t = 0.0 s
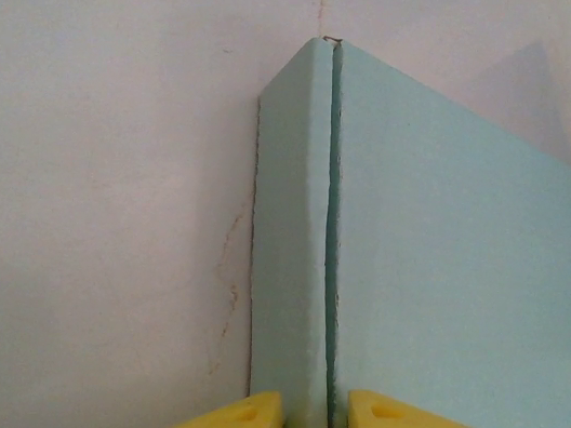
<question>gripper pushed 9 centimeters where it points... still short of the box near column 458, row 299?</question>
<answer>nope</answer>
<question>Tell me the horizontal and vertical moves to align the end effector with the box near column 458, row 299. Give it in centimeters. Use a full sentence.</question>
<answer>The gripper is lined up with the box near column 458, row 299 once it moves 4.2 centimeters right and 0.7 centimeters up.</answer>
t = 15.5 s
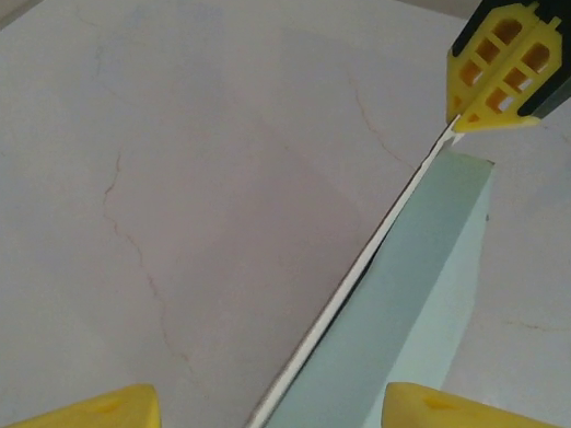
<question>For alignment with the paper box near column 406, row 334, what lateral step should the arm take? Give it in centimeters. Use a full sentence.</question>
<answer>Taken left-right from the claw, the paper box near column 406, row 334 is located 5.2 centimeters right.</answer>
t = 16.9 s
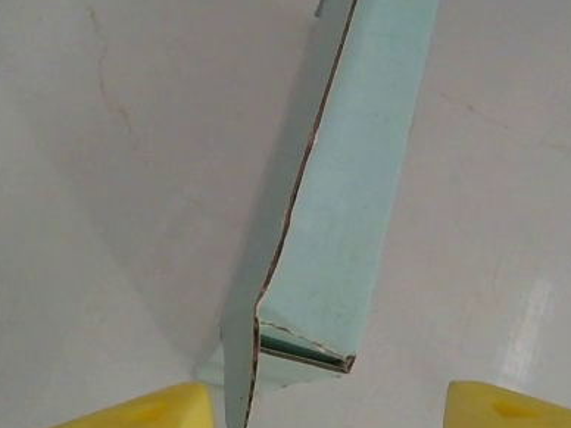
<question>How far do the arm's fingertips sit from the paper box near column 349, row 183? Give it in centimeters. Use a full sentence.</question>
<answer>The separation between the fingertips and the paper box near column 349, row 183 measures 6.5 centimeters.</answer>
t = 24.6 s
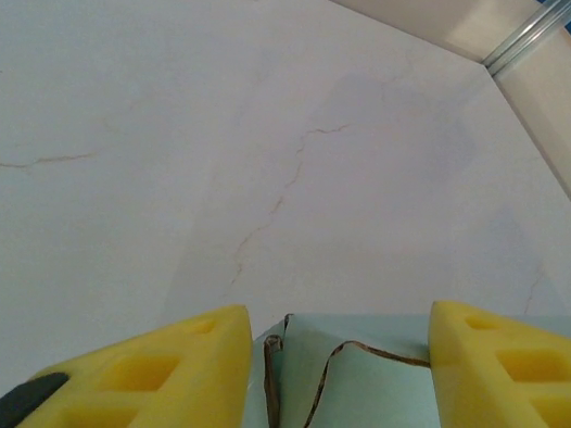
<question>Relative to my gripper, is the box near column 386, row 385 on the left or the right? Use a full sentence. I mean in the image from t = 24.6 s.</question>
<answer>The box near column 386, row 385 is positioned to the gripper's right.</answer>
